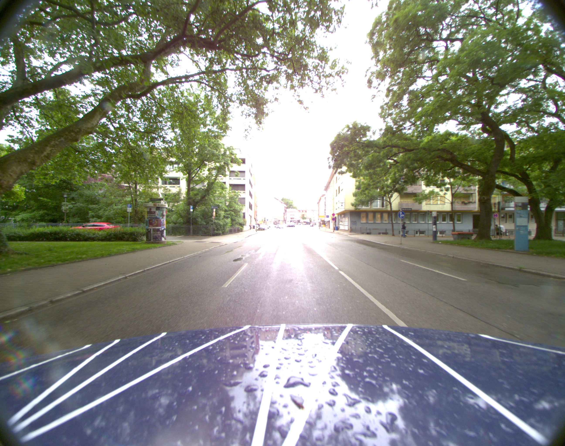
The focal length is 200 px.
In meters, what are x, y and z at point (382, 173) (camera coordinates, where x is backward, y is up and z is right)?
(-19.36, 5.01, 9.65)

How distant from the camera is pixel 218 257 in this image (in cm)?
1022

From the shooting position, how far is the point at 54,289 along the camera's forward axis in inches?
200

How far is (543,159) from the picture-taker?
1430cm

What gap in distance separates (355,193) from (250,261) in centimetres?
2320

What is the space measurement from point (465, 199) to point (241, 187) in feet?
141

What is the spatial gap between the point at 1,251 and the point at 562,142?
26.5 meters

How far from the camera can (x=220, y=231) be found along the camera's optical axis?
77.7 feet

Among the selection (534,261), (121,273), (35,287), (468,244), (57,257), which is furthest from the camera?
(468,244)

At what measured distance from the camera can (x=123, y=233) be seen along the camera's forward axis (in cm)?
1605

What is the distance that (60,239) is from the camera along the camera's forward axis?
50.8 feet

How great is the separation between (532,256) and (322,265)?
32.9 ft

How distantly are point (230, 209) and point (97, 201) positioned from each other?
642 inches

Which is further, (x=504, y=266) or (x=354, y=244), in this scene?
(x=354, y=244)

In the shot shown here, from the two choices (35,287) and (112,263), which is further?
(112,263)

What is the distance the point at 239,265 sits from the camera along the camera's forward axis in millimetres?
8179

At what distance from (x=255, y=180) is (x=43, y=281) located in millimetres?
65331

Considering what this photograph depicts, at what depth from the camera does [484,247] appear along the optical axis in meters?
12.0

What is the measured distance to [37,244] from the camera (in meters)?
12.9

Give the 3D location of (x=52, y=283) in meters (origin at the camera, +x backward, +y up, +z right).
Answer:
(-5.47, -1.61, -6.36)

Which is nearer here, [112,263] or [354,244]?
[112,263]

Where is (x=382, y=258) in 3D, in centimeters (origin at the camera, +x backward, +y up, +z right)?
(-962, -162, 478)

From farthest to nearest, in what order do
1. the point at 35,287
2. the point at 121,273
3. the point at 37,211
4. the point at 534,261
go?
1. the point at 37,211
2. the point at 534,261
3. the point at 121,273
4. the point at 35,287
